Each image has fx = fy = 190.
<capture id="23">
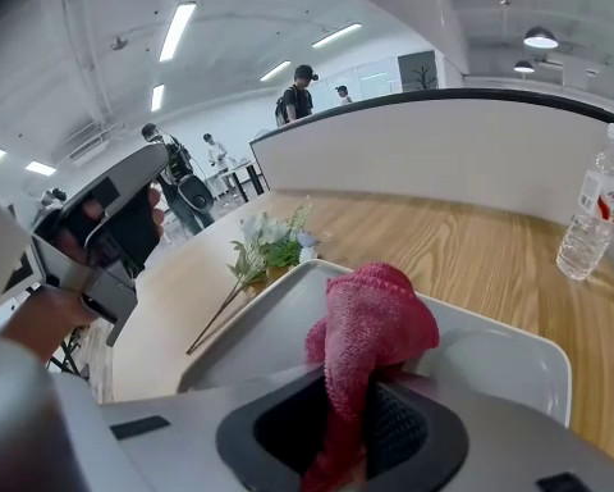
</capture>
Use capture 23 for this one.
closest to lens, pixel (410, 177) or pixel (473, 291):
Pixel (473, 291)
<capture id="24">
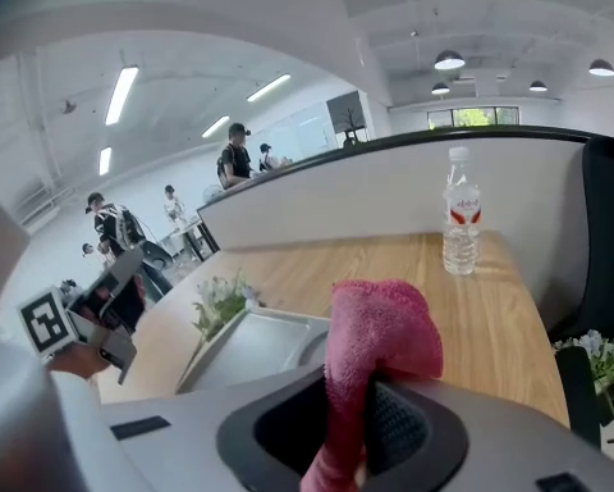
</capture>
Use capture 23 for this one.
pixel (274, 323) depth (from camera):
17 centimeters
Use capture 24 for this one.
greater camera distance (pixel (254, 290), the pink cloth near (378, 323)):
Pixel (254, 290)
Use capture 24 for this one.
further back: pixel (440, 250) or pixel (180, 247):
Pixel (180, 247)
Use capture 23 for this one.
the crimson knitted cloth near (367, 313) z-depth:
9 centimeters
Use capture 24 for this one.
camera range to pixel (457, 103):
342 centimeters
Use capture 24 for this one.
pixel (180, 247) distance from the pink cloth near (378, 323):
550 centimeters
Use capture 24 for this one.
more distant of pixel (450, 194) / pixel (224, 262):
Pixel (224, 262)
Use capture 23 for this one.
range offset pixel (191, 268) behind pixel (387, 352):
48 centimeters
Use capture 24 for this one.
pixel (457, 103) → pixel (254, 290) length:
606 centimeters
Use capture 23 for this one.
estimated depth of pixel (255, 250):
36 centimeters
